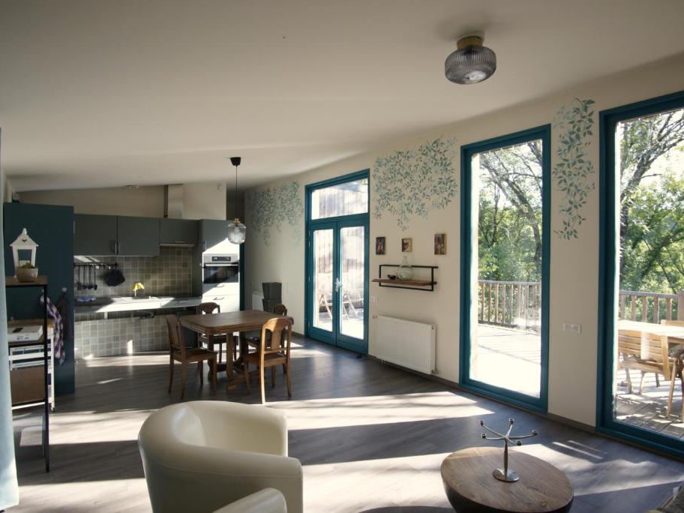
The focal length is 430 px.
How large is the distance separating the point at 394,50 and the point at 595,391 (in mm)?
3031

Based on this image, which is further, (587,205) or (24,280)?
(587,205)

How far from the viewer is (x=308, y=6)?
2.04m

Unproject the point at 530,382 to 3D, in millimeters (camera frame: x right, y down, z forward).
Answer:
(1792, 1192, 4002)

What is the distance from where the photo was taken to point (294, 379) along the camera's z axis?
497 centimetres

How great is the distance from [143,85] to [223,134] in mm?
1548

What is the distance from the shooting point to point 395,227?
5.45m

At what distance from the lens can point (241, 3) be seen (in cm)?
197

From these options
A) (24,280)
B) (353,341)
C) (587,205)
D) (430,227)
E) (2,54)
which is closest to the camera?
(2,54)

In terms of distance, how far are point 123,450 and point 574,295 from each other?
3.77 m

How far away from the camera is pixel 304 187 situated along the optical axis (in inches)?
287

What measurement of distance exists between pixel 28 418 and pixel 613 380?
5055 mm

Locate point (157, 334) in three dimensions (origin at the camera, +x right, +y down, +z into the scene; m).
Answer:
(-2.86, 1.21, 6.71)

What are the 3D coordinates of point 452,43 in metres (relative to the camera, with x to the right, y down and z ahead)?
(0.66, -1.27, 2.53)

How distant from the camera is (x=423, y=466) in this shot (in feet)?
9.52

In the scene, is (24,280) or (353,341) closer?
(24,280)

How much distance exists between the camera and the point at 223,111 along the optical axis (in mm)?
3602

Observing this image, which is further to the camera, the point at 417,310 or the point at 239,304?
the point at 239,304

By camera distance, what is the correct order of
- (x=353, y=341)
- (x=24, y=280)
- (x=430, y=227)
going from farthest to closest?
(x=353, y=341) → (x=430, y=227) → (x=24, y=280)

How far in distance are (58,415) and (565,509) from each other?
13.6ft

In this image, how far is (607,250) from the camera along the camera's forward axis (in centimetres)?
338

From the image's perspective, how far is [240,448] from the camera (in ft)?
7.45

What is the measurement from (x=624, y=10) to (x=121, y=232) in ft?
21.7
